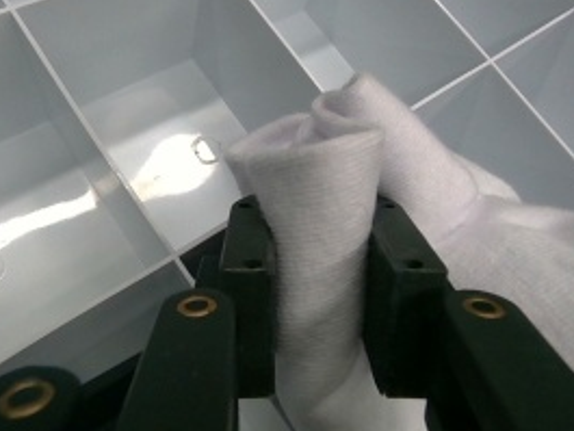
Estimate the distance that separates the spot at [113, 3] and the spot at [458, 122]. (Unit: inches) No need to be exact.
7 inches
Which is the far one, the spot at [269, 183] or the spot at [146, 92]?
the spot at [146, 92]
Tell me: the spot at [113, 3] or the spot at [150, 193], which is nearer the camera?
the spot at [113, 3]
Tell me the distance from the viewpoint to the bunched white cloth at [328, 239]. (Unit: inches) No need to be exact.
3 inches
Is it the case that the spot at [421, 44] is closer to the camera than the spot at [514, 325]?
no
Distance of the spot at [458, 122] from the lens in inches? No need to be exact.
10 inches
How far are the spot at [514, 325] and the spot at [269, 183] from each other in inches? No need to be exact.
2 inches
